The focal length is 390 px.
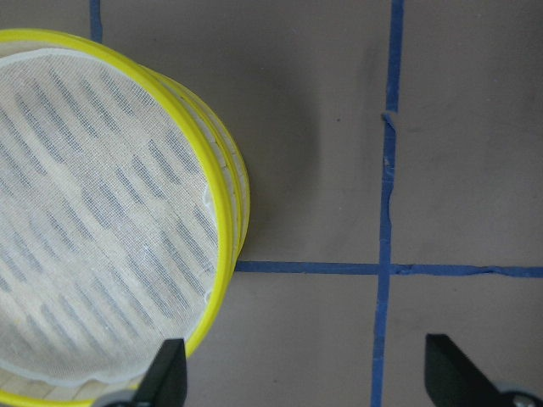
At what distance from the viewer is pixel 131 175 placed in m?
0.248

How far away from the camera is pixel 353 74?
12.54 inches

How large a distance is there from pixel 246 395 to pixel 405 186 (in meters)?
0.238

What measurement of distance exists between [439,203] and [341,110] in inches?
4.51

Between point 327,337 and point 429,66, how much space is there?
24.6cm

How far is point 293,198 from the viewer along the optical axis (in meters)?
0.336

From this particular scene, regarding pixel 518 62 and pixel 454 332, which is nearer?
pixel 518 62

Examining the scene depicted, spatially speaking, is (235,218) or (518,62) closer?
(235,218)

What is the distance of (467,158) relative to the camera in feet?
1.071

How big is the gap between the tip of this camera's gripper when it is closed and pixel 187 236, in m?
0.120

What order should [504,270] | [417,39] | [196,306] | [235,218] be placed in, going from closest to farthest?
[235,218] → [196,306] → [417,39] → [504,270]

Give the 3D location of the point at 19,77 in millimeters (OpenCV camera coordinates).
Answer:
(-148, -73, 228)

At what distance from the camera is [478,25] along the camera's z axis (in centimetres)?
31.0

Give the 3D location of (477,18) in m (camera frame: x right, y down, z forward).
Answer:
(0.161, -0.146, 0.309)

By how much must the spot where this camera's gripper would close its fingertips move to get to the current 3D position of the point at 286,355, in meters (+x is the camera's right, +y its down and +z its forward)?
(0.000, 0.081, 0.199)

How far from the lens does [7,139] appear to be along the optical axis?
0.246 metres

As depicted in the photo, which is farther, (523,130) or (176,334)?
(523,130)

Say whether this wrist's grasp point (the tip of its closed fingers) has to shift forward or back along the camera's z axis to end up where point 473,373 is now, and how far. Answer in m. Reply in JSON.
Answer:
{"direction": "back", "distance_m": 0.044}

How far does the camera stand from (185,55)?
32.0 cm

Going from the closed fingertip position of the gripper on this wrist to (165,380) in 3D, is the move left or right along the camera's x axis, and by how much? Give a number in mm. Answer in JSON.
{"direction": "left", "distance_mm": 44}

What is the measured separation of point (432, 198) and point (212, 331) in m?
0.225

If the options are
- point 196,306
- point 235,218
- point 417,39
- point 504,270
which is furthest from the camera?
point 504,270

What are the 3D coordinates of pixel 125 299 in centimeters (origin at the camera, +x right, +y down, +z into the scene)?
(-9.8, 6.4, 26.3)

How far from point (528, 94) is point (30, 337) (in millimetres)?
414

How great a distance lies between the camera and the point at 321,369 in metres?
0.360

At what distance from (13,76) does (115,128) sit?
62 mm

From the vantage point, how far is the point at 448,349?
0.131 m
